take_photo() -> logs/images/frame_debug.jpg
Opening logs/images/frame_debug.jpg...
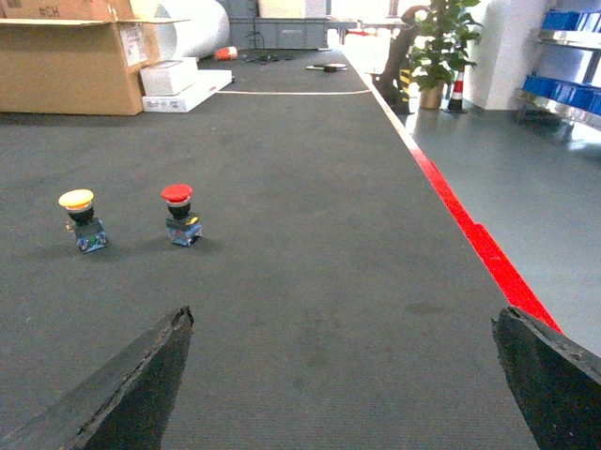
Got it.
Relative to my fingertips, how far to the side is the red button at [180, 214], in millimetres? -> left by 181mm
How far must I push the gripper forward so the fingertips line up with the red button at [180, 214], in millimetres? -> 361mm
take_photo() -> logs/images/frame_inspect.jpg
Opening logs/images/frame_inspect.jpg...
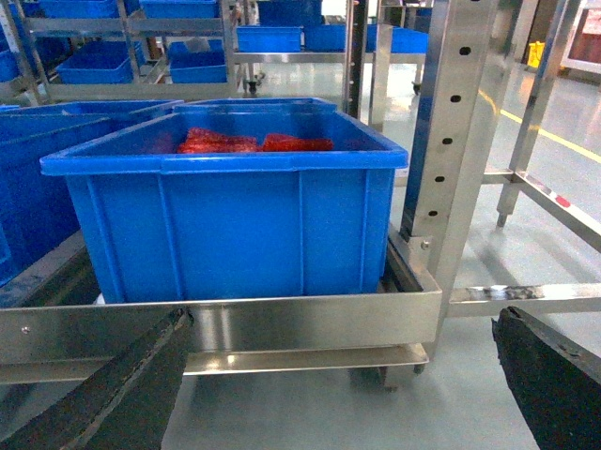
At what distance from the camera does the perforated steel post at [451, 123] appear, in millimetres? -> 441mm
